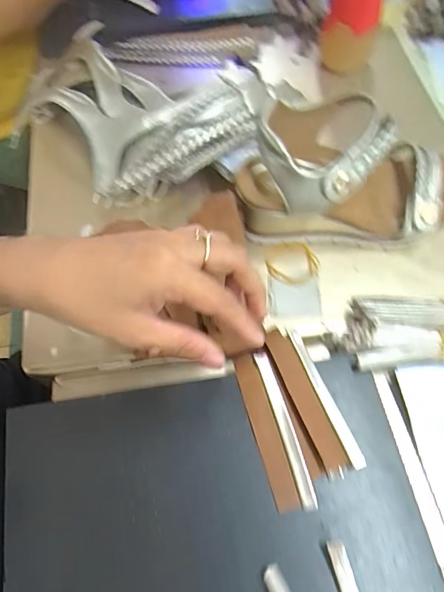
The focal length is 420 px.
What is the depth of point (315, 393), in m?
0.33
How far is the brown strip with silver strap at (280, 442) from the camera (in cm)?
32.6
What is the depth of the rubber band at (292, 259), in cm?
40.7
